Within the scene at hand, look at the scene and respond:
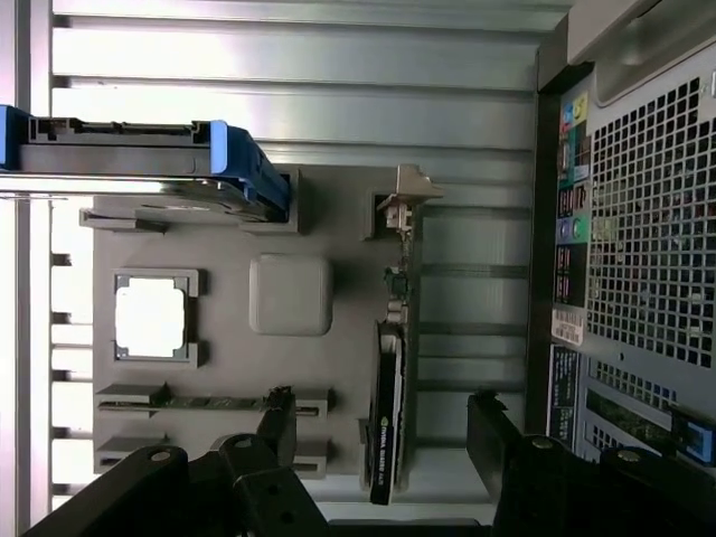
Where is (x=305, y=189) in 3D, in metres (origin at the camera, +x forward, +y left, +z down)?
(0.279, 0.032, -0.053)

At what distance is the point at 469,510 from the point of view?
0.304 meters

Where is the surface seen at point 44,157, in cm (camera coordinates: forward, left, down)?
(14.2, 10.2, -3.8)

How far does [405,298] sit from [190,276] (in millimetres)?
144

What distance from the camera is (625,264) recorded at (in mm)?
211

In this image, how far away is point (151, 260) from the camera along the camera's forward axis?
0.954 ft

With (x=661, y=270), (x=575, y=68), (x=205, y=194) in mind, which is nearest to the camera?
(x=205, y=194)

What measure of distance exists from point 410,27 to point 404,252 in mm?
167

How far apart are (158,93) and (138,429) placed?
0.745 feet

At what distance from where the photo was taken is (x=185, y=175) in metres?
0.143

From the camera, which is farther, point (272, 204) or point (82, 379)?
point (82, 379)

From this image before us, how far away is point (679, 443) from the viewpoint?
0.560 feet

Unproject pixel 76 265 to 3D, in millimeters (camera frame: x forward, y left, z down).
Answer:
(300, 192, -6)

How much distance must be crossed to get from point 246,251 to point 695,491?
0.841 ft

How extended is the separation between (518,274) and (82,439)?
0.323 metres

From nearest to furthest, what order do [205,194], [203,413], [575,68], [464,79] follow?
1. [205,194]
2. [575,68]
3. [203,413]
4. [464,79]

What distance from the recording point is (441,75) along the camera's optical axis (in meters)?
0.293

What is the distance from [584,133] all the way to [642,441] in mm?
166

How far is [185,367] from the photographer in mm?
282

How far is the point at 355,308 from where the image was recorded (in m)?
0.294

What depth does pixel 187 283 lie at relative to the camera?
11.02 inches

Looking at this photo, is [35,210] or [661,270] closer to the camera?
[661,270]

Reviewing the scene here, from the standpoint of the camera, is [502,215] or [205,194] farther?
[502,215]
